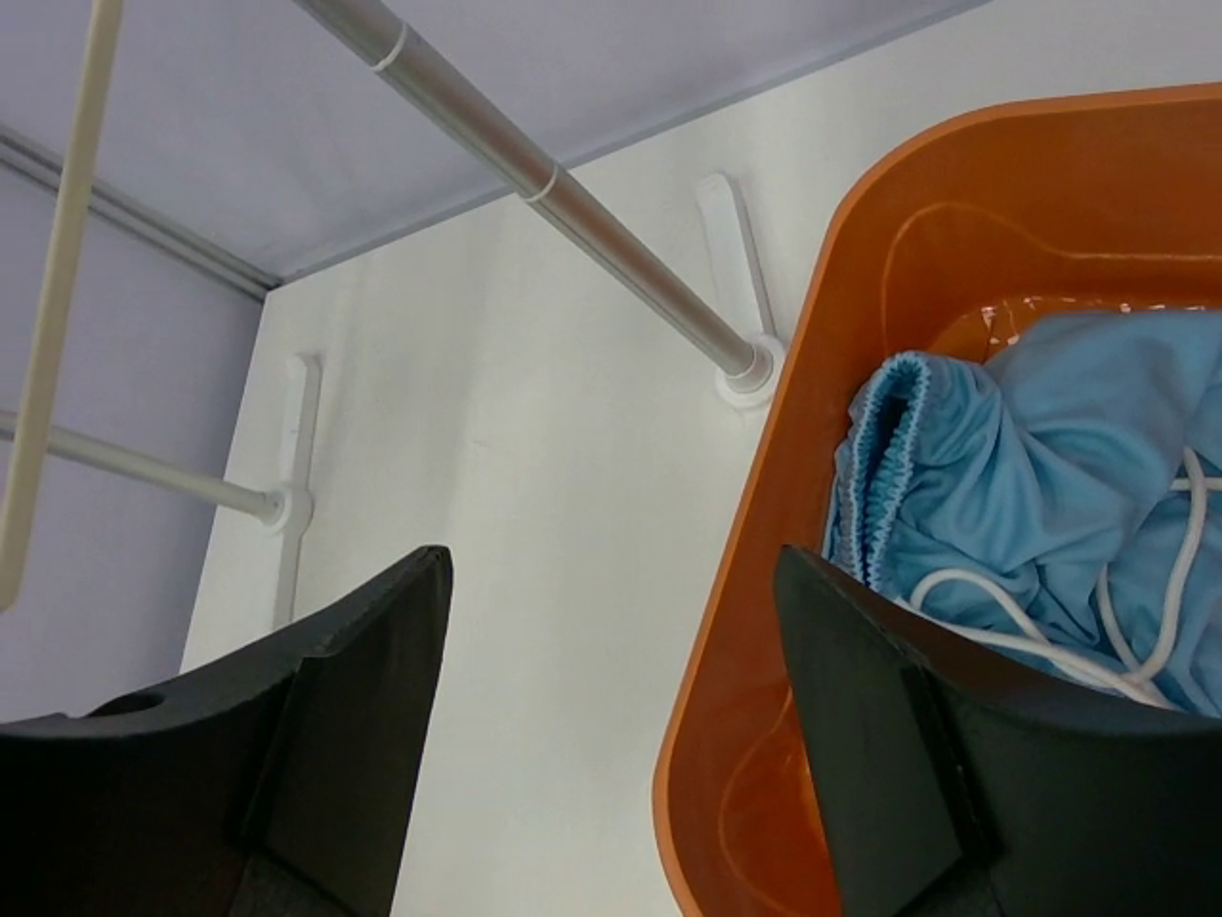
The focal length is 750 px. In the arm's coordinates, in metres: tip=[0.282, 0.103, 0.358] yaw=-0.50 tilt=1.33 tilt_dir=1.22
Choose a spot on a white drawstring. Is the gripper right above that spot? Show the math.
White drawstring: pixel (1135, 682)
Going straight down, the gripper lands at: (939, 708)
Offset right in the picture ≈ 0.092 m
Offset up in the picture ≈ -0.002 m
Picture right, in the arm's axes = (cos(yaw), sin(yaw)) = (cos(-0.50), sin(-0.50)) = (0.878, -0.479)
Picture up, in the arm's axes = (-sin(yaw), cos(yaw)) = (0.479, 0.878)
Move = offset right × picture right + offset up × picture up = 0.092 × (0.878, -0.479) + (-0.002) × (0.479, 0.878) = (0.080, -0.046) m
Goal = tip + move = (0.282, 0.103) + (0.080, -0.046) = (0.362, 0.057) m
Distance to move = √(0.080² + (-0.046)²) = 0.092 m
Lined up (within 0.02 m)? 0.092 ≥ 0.02, so no
